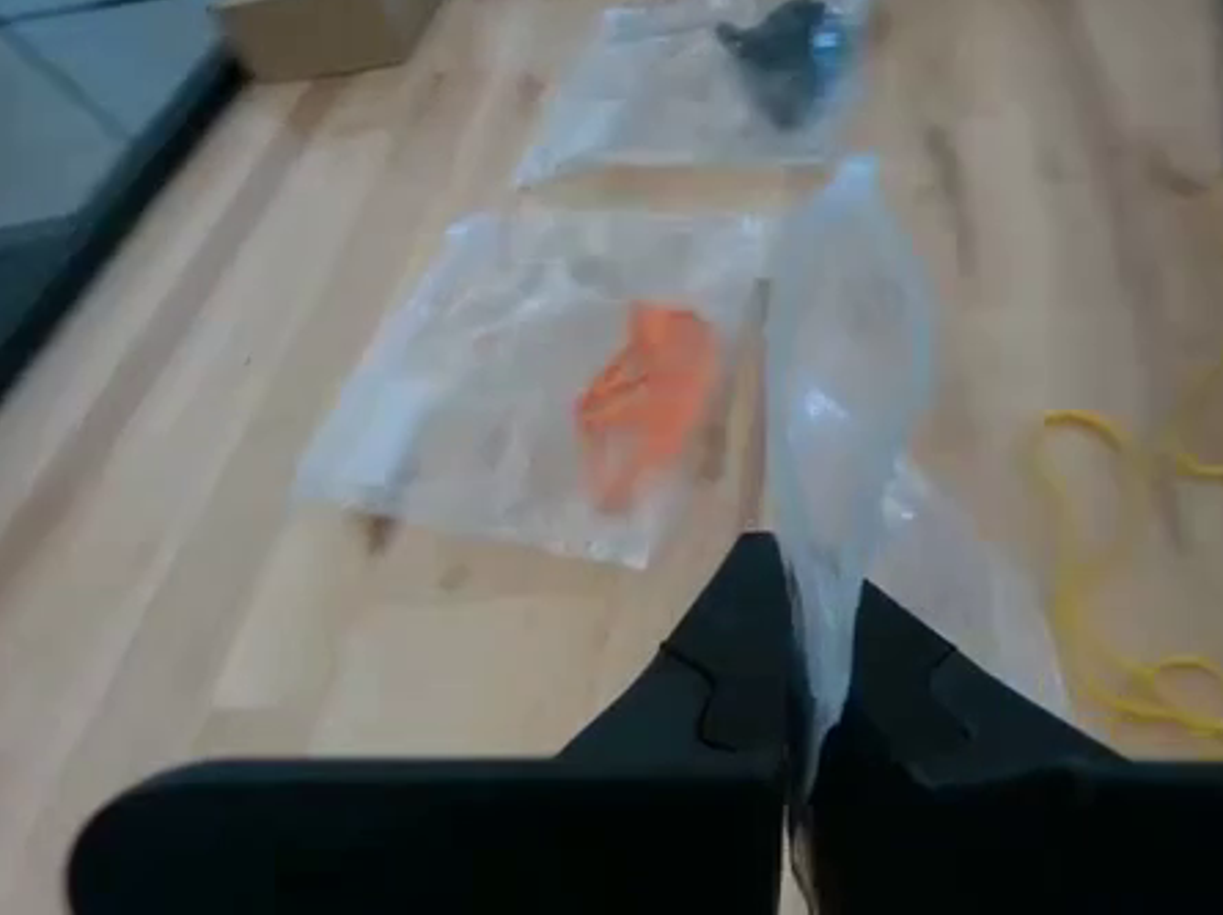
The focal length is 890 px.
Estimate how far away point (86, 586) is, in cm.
32.5
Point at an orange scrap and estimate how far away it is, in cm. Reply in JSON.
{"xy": [641, 405], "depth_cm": 31.9}
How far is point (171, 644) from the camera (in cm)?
30.0
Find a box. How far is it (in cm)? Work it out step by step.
Pixel: (328, 6)
Opposite edges: (215, 2), (435, 2)
Apparent span = 435 − 215 = 220 px
Physical span ≈ 12.6 cm
Distance from the camera = focal length × physical span / apparent span = 890 × 12.6 / 220 = 51.0 cm
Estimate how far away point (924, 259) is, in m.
0.34
